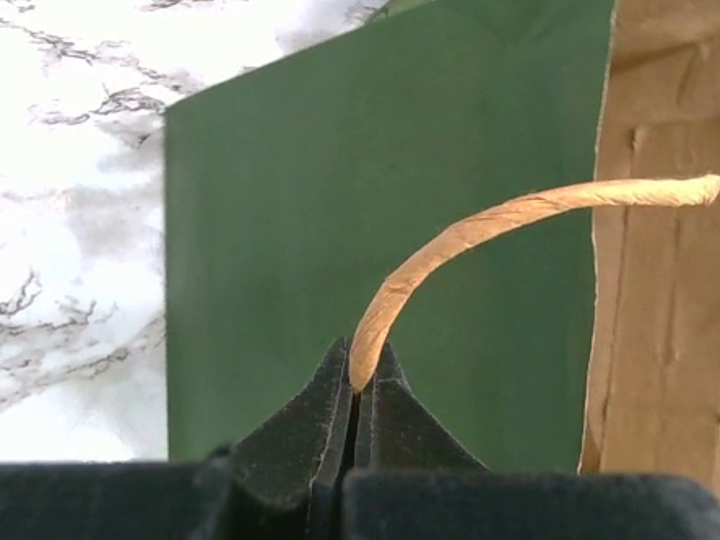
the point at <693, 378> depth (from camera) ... 9 inches
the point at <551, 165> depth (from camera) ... 6 inches
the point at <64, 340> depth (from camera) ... 13 inches
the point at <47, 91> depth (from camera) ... 13 inches
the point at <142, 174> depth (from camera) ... 14 inches
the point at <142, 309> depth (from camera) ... 14 inches
